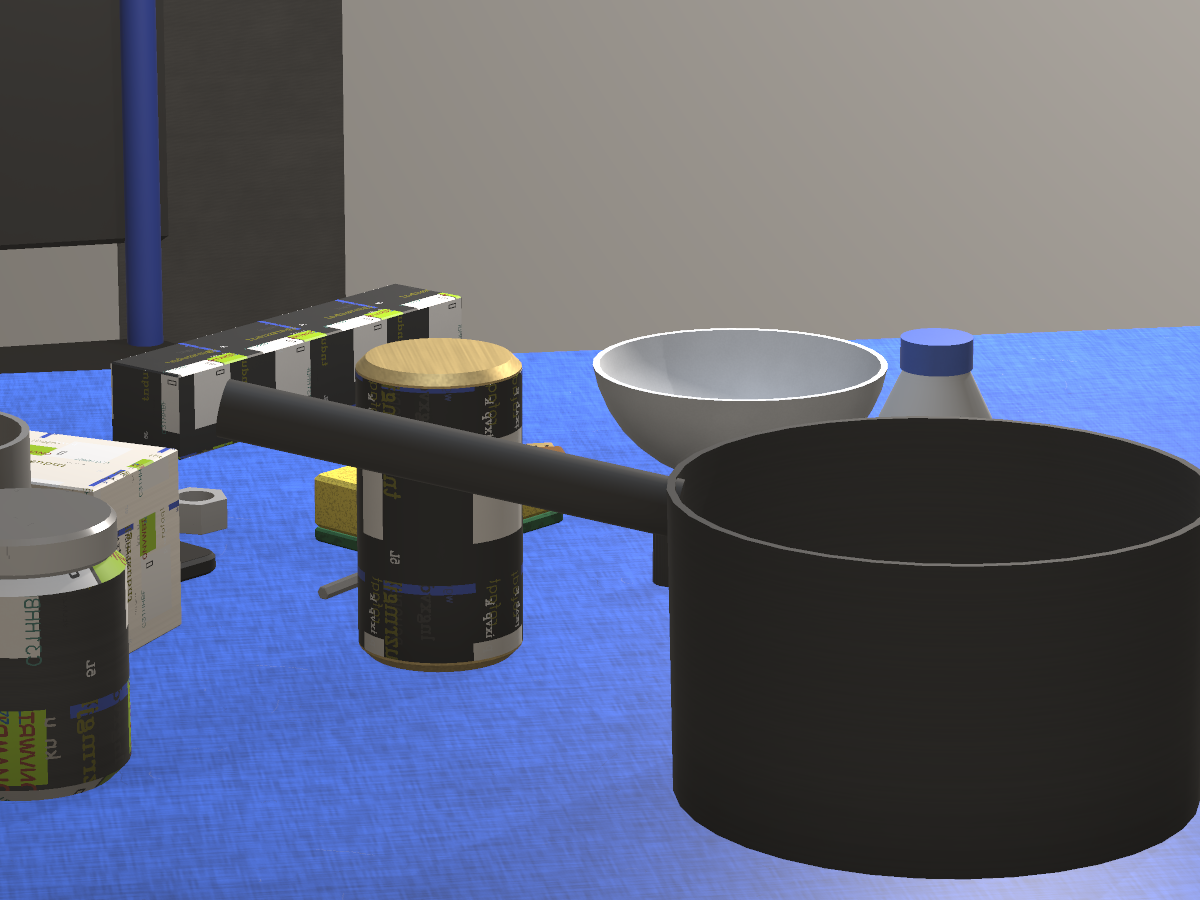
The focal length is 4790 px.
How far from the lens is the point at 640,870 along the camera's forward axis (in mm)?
1682

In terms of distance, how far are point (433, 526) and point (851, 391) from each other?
32.0 cm

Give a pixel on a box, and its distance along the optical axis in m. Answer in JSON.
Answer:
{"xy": [270, 356], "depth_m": 2.238}

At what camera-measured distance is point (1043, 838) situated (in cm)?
167.6

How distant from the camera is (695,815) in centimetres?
173.1

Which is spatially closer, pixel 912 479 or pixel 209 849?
pixel 209 849

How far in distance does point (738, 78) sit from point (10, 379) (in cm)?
254.0

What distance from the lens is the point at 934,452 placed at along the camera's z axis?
1834 mm

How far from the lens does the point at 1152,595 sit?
1.673 m

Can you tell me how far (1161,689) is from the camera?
1690 mm

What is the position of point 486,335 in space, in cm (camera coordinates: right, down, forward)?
(-12.0, -12.1, 504.7)

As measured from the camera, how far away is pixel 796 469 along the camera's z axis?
5.976 feet

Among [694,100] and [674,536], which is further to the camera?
[694,100]

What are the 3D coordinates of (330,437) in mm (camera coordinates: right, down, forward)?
(-98, -5, 1752)

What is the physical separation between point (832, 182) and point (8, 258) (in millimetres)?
1046

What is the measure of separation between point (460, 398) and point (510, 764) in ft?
0.518

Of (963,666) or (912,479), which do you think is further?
(912,479)

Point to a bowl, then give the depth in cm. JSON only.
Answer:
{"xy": [732, 373], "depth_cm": 224.3}

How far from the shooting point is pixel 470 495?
187.8cm
